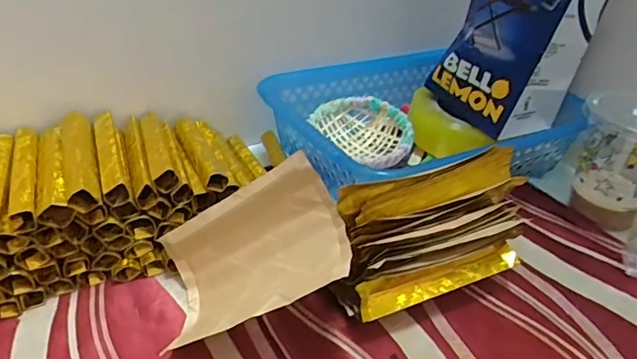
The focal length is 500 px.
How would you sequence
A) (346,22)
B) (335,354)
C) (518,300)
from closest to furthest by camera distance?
(335,354)
(518,300)
(346,22)

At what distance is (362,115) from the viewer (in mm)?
614

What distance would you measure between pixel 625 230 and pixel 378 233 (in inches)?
10.90

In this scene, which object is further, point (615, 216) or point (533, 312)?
point (615, 216)

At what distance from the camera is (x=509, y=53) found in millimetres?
493

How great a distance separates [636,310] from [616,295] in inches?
0.79

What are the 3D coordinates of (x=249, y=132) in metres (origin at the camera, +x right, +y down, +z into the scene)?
(-0.097, -0.065, 0.703)

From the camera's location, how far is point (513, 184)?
0.437m

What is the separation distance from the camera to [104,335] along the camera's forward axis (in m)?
0.386

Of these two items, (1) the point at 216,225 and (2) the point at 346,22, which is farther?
(2) the point at 346,22

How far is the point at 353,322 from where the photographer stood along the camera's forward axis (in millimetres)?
386

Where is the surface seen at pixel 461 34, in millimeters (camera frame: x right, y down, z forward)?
(160, -162, 559)

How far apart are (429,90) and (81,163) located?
38.9 centimetres

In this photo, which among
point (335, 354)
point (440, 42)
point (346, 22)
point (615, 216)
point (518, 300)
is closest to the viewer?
point (335, 354)

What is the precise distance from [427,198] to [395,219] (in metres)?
0.039

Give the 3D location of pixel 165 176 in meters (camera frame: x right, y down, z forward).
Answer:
(-0.130, -0.002, 0.424)

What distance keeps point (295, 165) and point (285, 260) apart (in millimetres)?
74

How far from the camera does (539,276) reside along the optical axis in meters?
0.443

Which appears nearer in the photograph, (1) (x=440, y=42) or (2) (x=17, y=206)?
(2) (x=17, y=206)

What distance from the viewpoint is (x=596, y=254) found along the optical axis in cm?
47.2

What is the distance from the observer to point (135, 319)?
1.307 ft

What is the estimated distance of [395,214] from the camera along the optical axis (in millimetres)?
408
